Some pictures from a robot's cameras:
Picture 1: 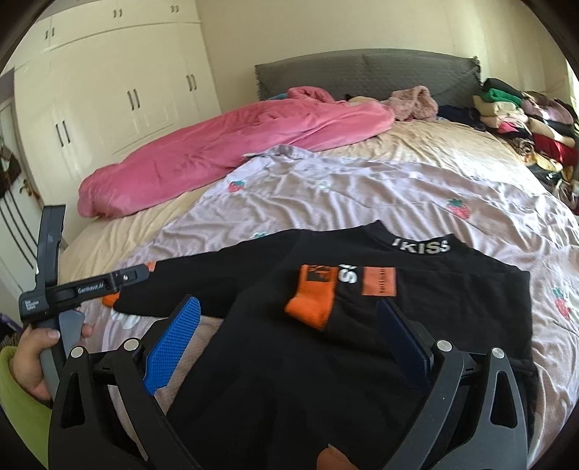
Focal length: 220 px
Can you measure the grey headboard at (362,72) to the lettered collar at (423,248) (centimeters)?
192.1 cm.
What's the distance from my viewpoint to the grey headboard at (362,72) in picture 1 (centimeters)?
146.1 cm.
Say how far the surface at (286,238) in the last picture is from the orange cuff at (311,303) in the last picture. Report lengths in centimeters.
13.6 cm.
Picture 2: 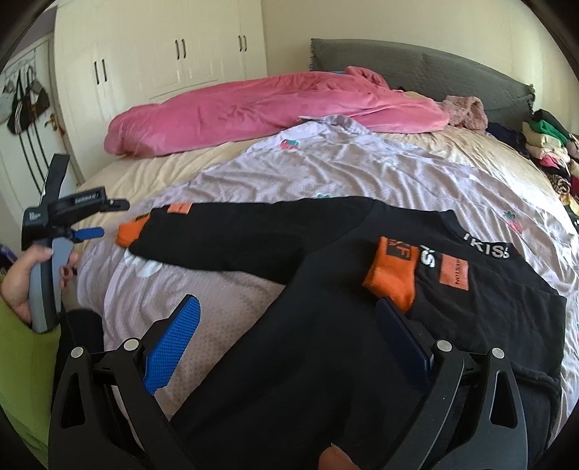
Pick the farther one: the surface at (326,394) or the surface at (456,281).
The surface at (456,281).
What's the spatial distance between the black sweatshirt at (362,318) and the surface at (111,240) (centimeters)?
41.1 cm.
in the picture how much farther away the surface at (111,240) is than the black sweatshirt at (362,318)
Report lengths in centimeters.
12.7 cm.
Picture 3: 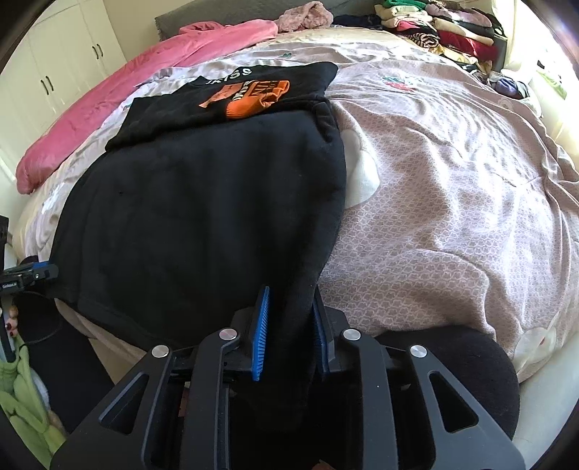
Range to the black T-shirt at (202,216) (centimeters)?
15.4 cm.
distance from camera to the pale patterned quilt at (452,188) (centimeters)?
12.2 cm.
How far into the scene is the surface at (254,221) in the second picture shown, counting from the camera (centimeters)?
30.4 cm.
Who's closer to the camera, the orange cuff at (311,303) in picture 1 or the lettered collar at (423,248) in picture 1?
The orange cuff.
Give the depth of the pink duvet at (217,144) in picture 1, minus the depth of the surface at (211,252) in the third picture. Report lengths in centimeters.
66.6 cm.
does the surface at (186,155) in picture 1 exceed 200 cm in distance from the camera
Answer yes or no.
No.
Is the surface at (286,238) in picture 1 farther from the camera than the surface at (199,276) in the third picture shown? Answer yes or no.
Yes.
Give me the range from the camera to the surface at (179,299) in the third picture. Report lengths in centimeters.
13.6 cm.
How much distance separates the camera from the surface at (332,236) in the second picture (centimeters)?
26.2 cm.
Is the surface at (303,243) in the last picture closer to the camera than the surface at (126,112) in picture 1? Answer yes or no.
Yes.
